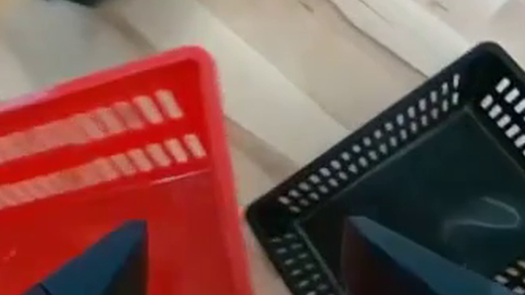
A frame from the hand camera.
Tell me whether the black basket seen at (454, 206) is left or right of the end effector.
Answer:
Right
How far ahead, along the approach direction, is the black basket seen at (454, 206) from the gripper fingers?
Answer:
Around 0.17m
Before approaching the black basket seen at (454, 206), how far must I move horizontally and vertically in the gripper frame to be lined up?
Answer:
0.13m to the right, 0.07m down
